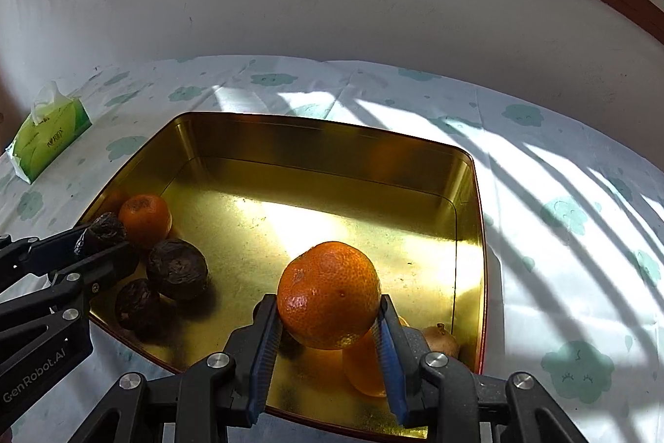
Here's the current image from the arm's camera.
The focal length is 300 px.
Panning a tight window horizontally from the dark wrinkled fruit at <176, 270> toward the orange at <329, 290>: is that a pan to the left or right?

right

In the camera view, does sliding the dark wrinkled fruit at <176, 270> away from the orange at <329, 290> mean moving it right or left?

left

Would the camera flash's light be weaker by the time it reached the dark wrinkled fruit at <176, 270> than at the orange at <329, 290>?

yes

